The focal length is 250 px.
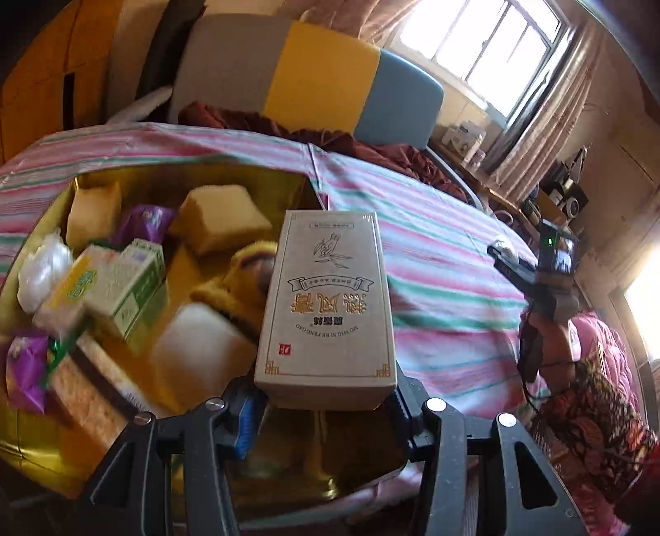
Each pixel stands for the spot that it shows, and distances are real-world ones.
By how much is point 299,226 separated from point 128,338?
0.473 ft

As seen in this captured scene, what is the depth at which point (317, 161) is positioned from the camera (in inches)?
16.08

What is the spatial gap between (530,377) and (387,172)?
19.24 inches

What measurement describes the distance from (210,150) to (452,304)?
399 millimetres

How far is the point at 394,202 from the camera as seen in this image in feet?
1.352

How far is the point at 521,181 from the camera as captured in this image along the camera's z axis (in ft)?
4.347

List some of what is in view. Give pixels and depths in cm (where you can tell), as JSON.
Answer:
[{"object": "tall cream carton", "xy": [328, 301], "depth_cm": 10.1}, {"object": "gold-lined box", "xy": [62, 453]}, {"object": "striped bedsheet", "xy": [446, 264], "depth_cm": 35.0}]

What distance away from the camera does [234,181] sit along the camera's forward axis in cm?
23.7

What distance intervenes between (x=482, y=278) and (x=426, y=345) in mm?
240

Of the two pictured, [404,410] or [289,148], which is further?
[289,148]

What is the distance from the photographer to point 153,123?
32.7 cm

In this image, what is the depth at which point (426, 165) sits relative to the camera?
2.414ft

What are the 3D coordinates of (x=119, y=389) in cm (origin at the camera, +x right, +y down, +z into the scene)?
(-11.0, 5.4, 9.5)

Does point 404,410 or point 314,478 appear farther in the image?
point 314,478

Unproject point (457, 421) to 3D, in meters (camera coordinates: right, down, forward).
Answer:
(0.042, 0.043, 0.064)

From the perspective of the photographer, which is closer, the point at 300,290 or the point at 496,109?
the point at 300,290

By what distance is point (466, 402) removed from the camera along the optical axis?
20.3cm

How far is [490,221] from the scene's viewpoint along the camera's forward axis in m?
0.659
